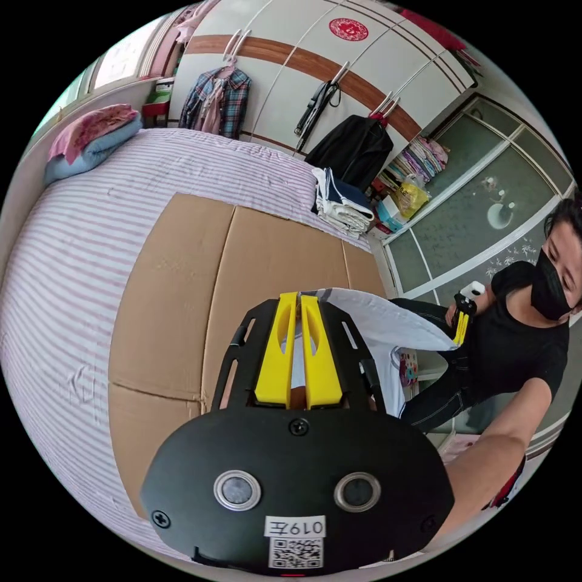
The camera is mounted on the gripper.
Input: I'd like to know which is nearer the camera: the spot at (140, 311) or the spot at (251, 240).
Options: the spot at (140, 311) | the spot at (251, 240)
Output: the spot at (140, 311)
Input: Is the separation between the spot at (151, 376) and the camera under 20 cm?
Options: No | Yes
Output: No
Input: Estimate depth: the spot at (391, 282).
Options: 123.3 cm | 499.1 cm | 248.1 cm
Output: 248.1 cm
Input: Need depth of the spot at (217, 240) from the camera.
Options: 108.8 cm | 56.6 cm
Output: 56.6 cm
Input: The spot at (173, 343) is how far from the camera?
Options: 38.6 cm | 19.2 cm
Output: 38.6 cm
